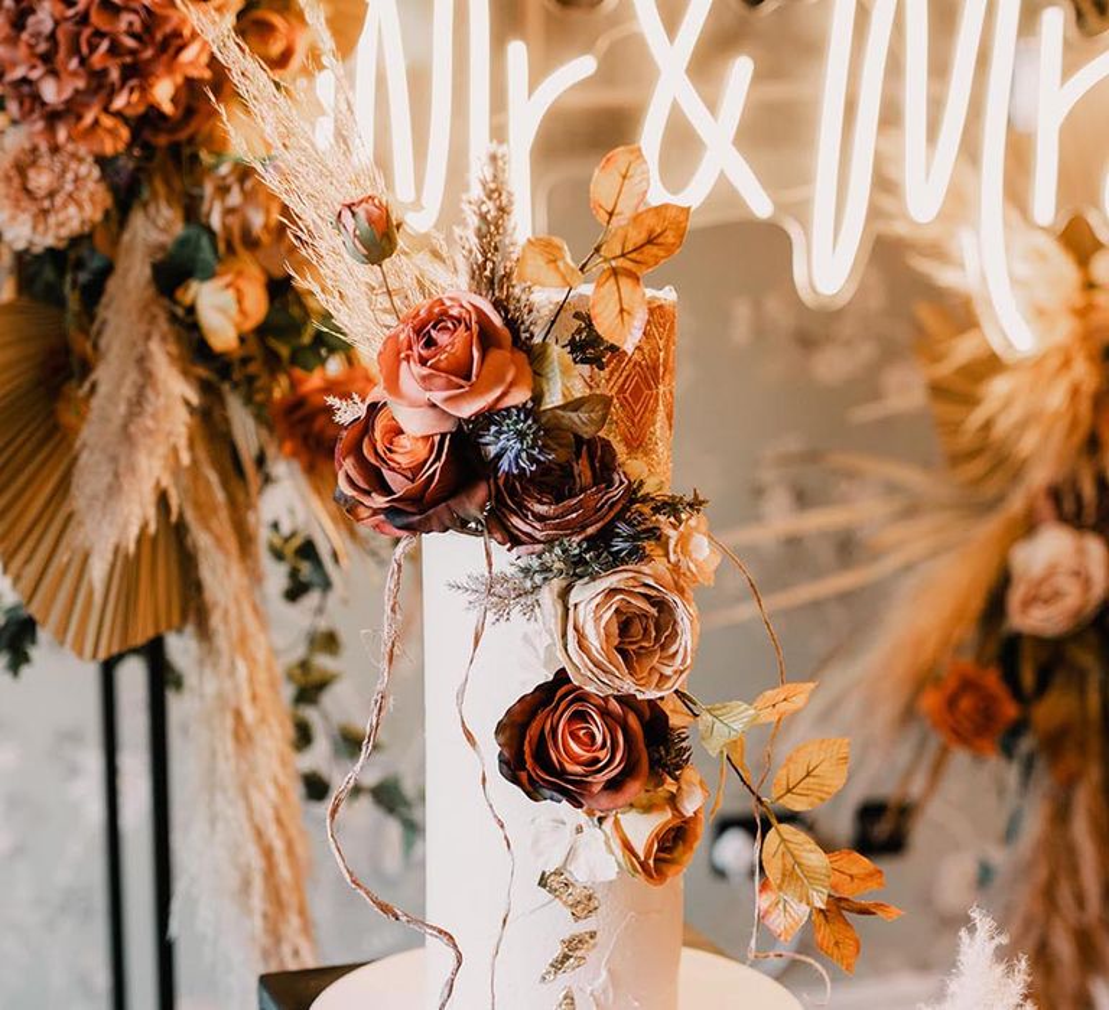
Measured from the camera, the flower arrangement on cake at (552, 567) is 40.7 in away.
Measured from the camera, the cake top tier at (636, 384) is 42.4 in away.
Measured from the camera, the point at (560, 417) is 39.7 in away.
Measured from the camera, the twine string at (485, 769) is 42.3 in away.
Measured from the camera, the wedding cake at (539, 834) is 42.1 in away.
Measured from the camera, the point at (589, 580) is 40.1 in away.
